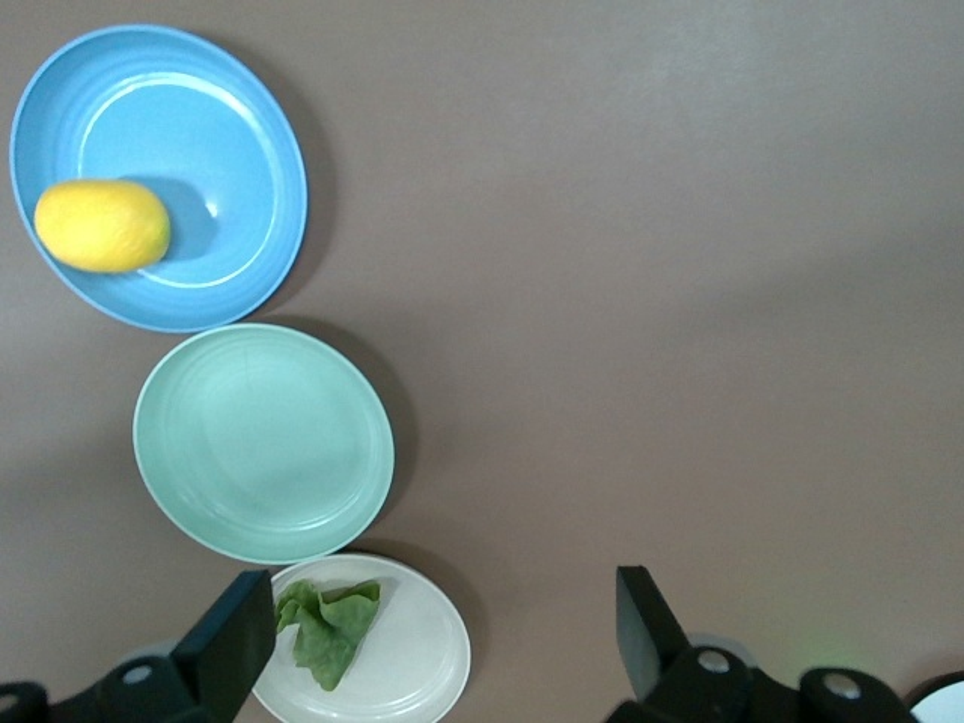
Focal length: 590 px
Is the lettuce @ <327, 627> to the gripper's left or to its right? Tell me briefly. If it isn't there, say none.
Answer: Left, that's it.
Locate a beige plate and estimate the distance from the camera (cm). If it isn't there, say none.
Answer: <419, 651>, 50.8 centimetres
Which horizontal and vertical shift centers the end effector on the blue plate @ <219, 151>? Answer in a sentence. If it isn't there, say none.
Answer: You'd go 17.2 centimetres to the left and 17.9 centimetres up.
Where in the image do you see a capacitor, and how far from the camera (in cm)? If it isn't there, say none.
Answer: none
